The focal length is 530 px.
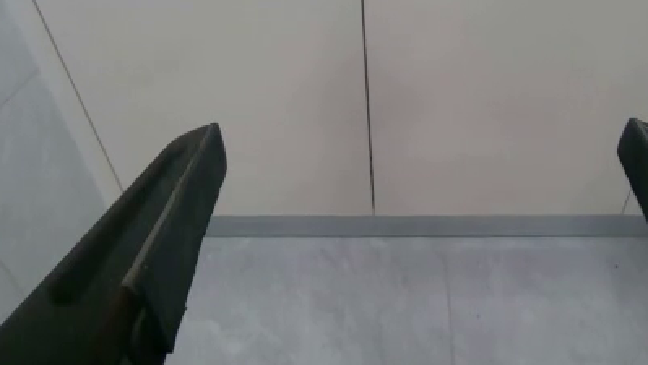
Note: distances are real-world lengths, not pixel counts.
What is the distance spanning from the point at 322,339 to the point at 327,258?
0.169 m

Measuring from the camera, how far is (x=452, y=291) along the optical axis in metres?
0.921

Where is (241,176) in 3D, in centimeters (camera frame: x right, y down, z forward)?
(-13.1, -1.2, 88.0)

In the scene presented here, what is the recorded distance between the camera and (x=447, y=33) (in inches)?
25.98

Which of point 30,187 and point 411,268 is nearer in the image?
point 30,187

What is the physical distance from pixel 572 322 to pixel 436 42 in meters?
0.528

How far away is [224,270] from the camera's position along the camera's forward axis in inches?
40.12

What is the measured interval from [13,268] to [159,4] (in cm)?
39.0

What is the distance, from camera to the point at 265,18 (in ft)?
2.215

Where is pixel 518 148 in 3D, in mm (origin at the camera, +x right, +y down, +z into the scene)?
(303, -53, 783)

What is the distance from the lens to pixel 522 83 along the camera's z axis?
700 millimetres

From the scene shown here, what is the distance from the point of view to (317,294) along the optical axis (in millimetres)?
954

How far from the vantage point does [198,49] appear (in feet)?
2.350

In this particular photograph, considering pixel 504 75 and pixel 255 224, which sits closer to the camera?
pixel 504 75

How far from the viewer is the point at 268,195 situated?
907 mm

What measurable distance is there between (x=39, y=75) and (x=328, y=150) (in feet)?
1.357
